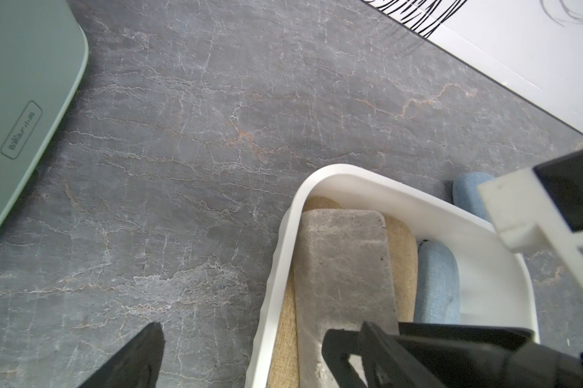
Query: Which way is the white storage bin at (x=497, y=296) from the fingertips, left or right, and how far? Measure in inches. Round it. Write numbers in words.
Result: nine inches right
Query: would 2 inches of forward travel leave the gripper short of the white storage bin
Reply YES or NO.
Result: YES
